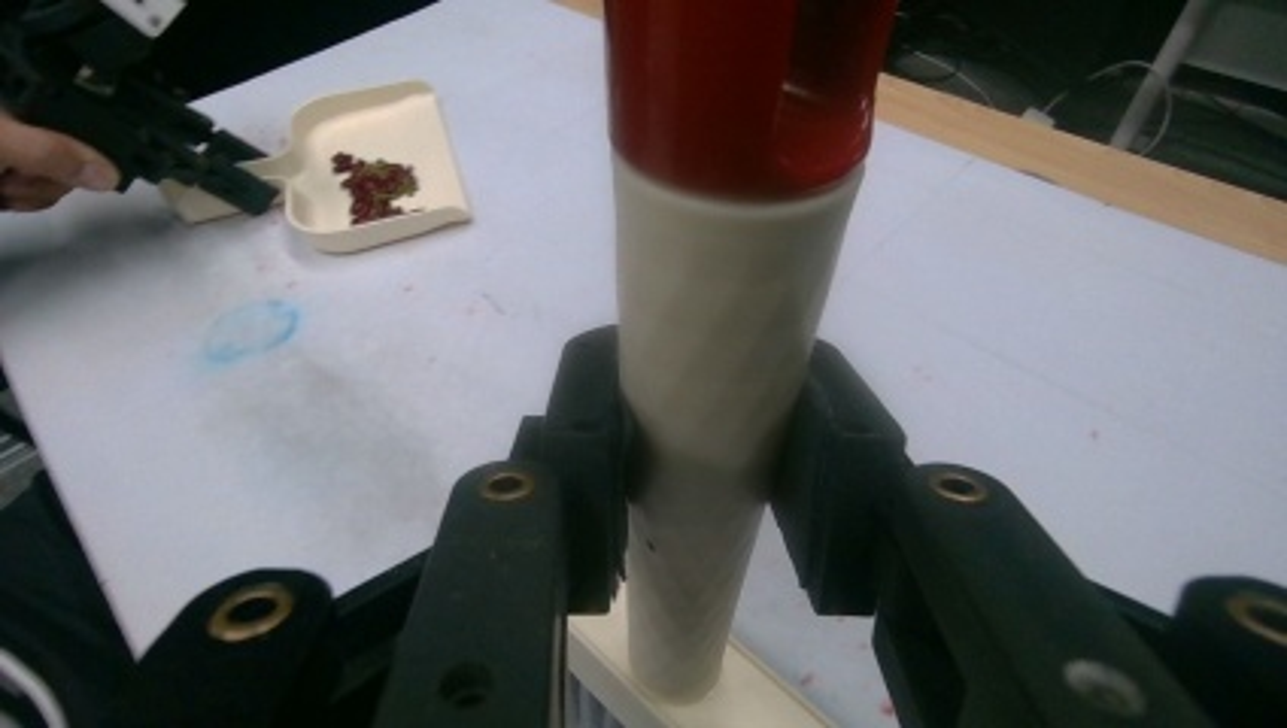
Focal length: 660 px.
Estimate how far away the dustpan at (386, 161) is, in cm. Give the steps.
Physical span ≈ 11.0 cm
Edge pixels: (284, 192), (447, 143)
Apparent span = √((447 - 284)² + (192 - 143)²) = 170 px
Distance from the camera = focal length × physical span / apparent span = 660 × 11.0 / 170 = 42.7 cm
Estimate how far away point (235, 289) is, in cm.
37.8
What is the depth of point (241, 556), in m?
0.268
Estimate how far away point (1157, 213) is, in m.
0.397
